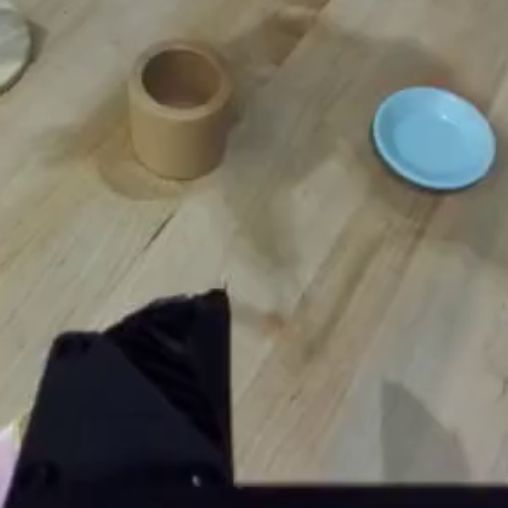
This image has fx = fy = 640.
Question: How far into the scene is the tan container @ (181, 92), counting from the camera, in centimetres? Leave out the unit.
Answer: 38.8

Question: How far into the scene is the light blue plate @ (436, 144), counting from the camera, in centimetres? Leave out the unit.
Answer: 41.8

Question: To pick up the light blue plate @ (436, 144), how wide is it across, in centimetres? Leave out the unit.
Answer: 7.8

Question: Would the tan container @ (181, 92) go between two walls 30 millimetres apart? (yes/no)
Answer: no

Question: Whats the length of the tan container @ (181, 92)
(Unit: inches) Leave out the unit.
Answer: 3.1

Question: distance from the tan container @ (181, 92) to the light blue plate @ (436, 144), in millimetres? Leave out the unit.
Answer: 168

